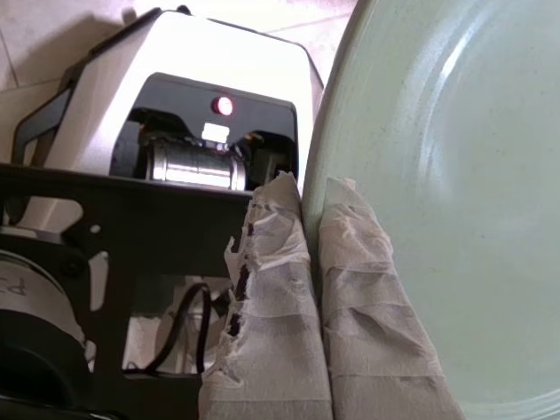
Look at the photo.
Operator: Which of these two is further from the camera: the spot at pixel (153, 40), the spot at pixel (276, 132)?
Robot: The spot at pixel (276, 132), by depth.
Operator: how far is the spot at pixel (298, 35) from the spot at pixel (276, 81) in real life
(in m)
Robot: Best guess: 0.277 m.
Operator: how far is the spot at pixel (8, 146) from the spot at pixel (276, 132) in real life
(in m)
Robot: I get 0.474 m.
